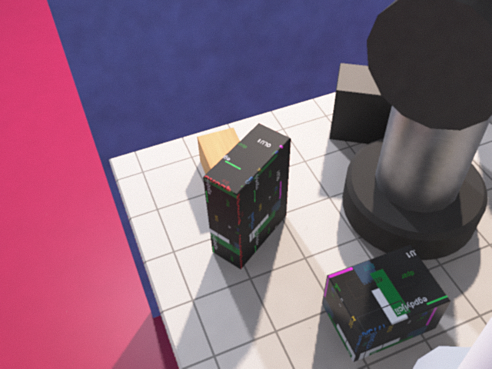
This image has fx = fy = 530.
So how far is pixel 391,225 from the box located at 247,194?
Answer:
They're about 11.9 cm apart.
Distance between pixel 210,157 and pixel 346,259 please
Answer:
It's about 14.3 cm.
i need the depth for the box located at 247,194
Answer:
36.5 cm, roughly.
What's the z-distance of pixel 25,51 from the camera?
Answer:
209.9 cm.
